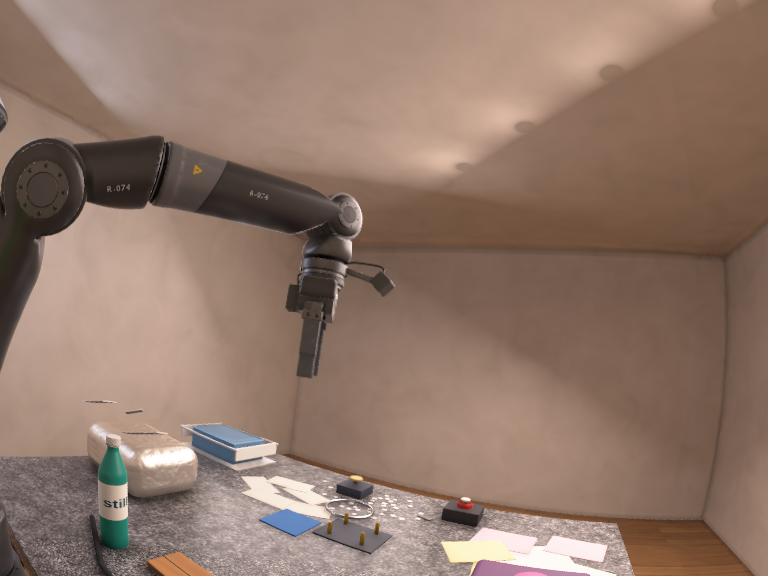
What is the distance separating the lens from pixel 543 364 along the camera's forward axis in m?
3.26

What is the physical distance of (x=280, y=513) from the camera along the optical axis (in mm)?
1006

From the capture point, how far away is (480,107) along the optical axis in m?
1.62

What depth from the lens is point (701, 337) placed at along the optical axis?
2.67 metres

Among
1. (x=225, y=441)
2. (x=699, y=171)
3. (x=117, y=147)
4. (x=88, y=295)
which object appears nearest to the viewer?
(x=117, y=147)

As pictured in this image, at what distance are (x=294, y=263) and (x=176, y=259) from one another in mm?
1516

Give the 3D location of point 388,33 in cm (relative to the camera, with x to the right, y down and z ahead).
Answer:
(1.6, -92.9, 124.7)

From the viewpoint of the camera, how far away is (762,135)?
115.9 cm

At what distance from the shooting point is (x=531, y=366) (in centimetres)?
329.8

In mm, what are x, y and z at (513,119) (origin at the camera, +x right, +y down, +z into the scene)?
(601, -782, 1665)

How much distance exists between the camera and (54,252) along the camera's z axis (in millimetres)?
1866

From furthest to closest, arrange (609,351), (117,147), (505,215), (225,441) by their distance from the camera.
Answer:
(609,351) > (505,215) > (225,441) > (117,147)

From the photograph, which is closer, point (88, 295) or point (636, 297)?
point (88, 295)

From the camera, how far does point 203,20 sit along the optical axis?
1.18 meters

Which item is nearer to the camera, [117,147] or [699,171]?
[117,147]

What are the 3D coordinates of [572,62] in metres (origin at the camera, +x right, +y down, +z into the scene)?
(0.708, -0.847, 1.209)

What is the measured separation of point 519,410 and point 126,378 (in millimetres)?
3191

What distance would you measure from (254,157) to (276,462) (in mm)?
1840

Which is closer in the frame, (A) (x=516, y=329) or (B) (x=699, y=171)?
(B) (x=699, y=171)

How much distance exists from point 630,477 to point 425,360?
2222 millimetres

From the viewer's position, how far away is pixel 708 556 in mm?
1636

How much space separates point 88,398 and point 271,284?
2103mm

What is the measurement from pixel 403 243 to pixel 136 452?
3.31 m
